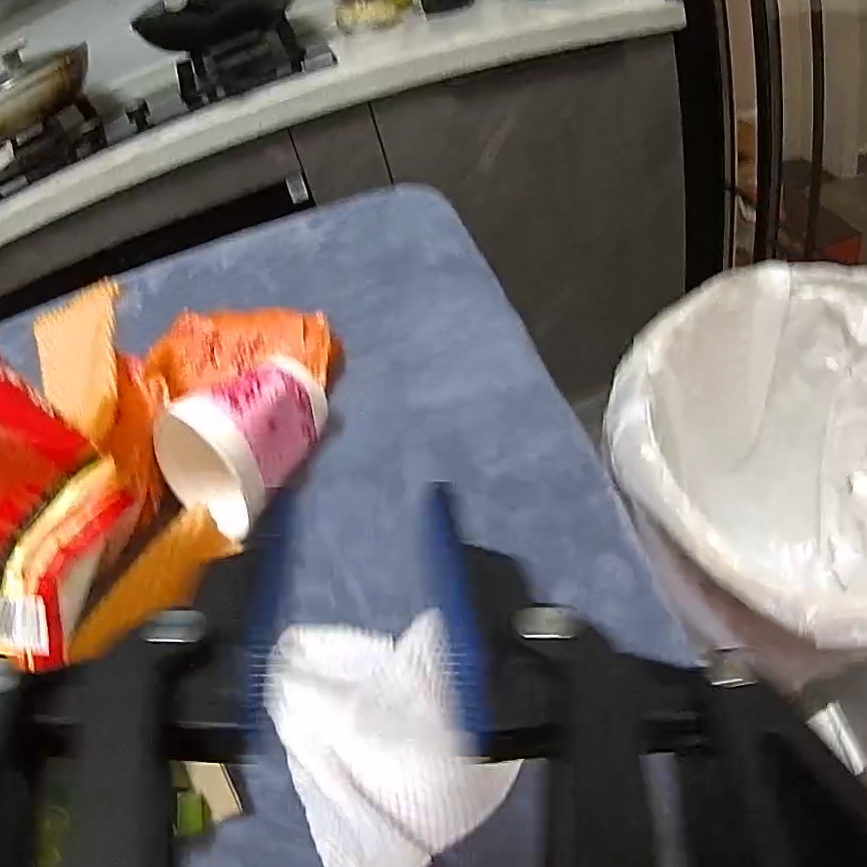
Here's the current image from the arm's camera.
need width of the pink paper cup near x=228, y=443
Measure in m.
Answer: Close to 0.068m.
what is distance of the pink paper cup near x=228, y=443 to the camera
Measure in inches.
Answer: 11.3in from the camera.
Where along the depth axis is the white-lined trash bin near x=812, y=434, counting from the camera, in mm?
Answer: 383mm.
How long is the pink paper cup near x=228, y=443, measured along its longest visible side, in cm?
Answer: Around 9.9cm long.
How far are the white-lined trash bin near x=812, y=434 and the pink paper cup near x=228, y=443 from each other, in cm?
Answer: Straight line: 42.3cm.
